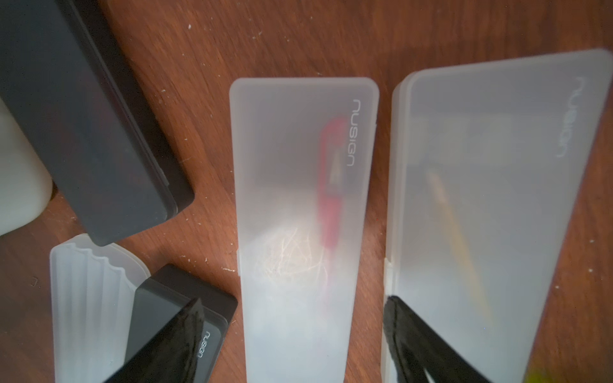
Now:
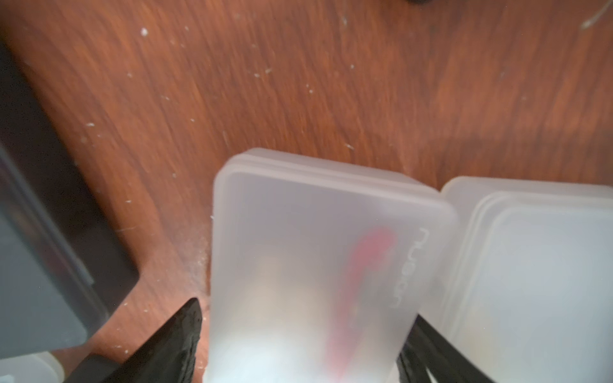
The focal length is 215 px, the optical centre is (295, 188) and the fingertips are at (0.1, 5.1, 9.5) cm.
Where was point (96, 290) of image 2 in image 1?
[170, 190]
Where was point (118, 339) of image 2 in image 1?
[183, 249]
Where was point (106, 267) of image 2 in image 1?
[175, 180]
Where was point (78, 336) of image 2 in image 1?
[162, 215]
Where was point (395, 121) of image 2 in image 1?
[347, 48]
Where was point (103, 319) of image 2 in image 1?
[174, 210]
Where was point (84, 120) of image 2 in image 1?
[160, 88]
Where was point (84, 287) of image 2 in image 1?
[164, 186]
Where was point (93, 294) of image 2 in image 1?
[168, 191]
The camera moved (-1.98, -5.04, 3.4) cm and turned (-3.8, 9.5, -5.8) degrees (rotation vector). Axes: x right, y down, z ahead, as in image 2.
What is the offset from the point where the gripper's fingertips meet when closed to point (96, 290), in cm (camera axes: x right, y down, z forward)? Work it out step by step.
Match in image 1: (170, 190)
Lens distortion: small
Corrected for the turn = (170, 190) rotated by (3.8, -9.5, 5.8) degrees = (117, 159)
Shift in y = 159 − 290 = -131 px
Pixels from centre = 159 − 188 = -29 px
Depth = (focal length × move down − pixels from centre × move ahead) ÷ shift = (215 × (-5.04) − (-29) × 3.4) ÷ (-131) = (-1083.6 − (-98.6)) ÷ (-131) = -985 ÷ (-131) = 7.5 cm
Right of the camera ≈ -6.9 cm
Down from the camera ≈ 3.4 cm
Offset = (right, down, depth) − fingertips = (-6.9, 3.4, 7.5) − (0.1, 5.1, 9.5) = (-7.0, -1.7, -2.0) cm
If I closed now, would that point be between the fingertips? no
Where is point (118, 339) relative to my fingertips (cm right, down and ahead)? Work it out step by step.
Match in image 1: (183, 249)
Lens distortion: small
Corrected for the turn = (183, 249) rotated by (3.8, -9.5, 5.8) degrees = (130, 225)
Shift in y = 225 − 339 = -114 px
Pixels from centre = 225 − 188 = 37 px
Depth = (focal length × move down − pixels from centre × move ahead) ÷ shift = (215 × (-5.04) − 37 × 3.4) ÷ (-114) = (-1083.6 − 125.8) ÷ (-114) = -1209.4 ÷ (-114) = 10.6 cm
Right of the camera ≈ -8.7 cm
Down from the camera ≈ 7.0 cm
Offset = (right, down, depth) − fingertips = (-8.7, 7.0, 10.6) − (0.1, 5.1, 9.5) = (-8.8, 1.9, 1.1) cm
If I closed now, would that point be between the fingertips? no
